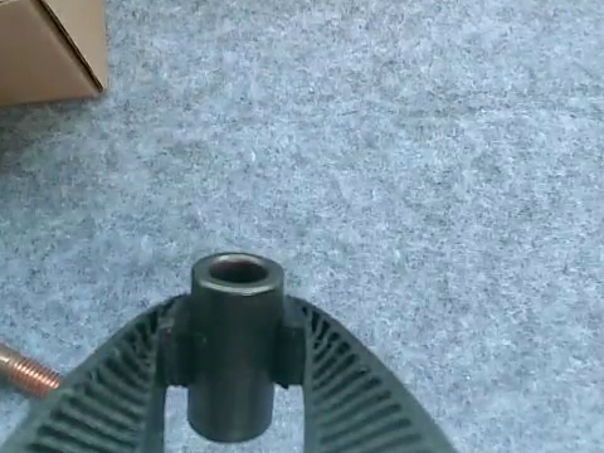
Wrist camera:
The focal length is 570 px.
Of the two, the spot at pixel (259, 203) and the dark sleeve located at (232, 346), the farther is the spot at pixel (259, 203).
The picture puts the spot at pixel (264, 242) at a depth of 0.203 meters.
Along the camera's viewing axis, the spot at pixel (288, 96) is 0.217 meters out.
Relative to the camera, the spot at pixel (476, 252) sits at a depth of 0.199 meters.
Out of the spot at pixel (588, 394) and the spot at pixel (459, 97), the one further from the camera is the spot at pixel (459, 97).
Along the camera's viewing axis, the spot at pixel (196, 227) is 0.205 meters out.
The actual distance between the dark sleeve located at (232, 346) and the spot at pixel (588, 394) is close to 0.133 meters.
